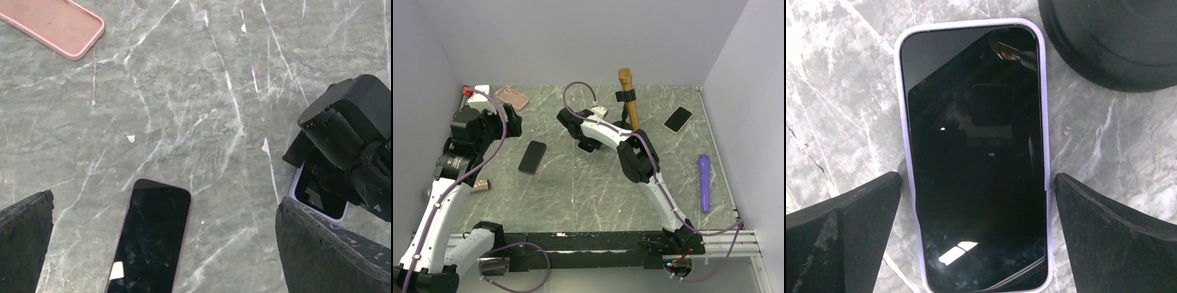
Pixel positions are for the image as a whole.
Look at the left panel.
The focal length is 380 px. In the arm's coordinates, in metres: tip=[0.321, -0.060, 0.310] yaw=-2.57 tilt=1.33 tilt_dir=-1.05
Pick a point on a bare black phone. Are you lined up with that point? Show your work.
Bare black phone: at (148, 246)
Going straight down, the gripper lands at: (122, 285)
Gap right in the picture ≈ 0.026 m
Gap up in the picture ≈ 0.043 m
Picture right, in the arm's axes = (cos(yaw), sin(yaw)) = (cos(-2.57), sin(-2.57)) = (-0.841, -0.541)
Picture up, in the arm's axes = (-sin(yaw), cos(yaw)) = (0.541, -0.841)
Move = gap right * picture right + gap up * picture up = 0.026 * (-0.841, -0.541) + 0.043 * (0.541, -0.841) = (0.001, -0.050) m
New position = tip + move = (0.321, -0.060) + (0.001, -0.050) = (0.322, -0.110) m
Length of the move = sqrt(0.001^2 + (-0.050)^2) = 0.050 m
Lined up (within 0.02 m)? 0.050 >= 0.02, so no
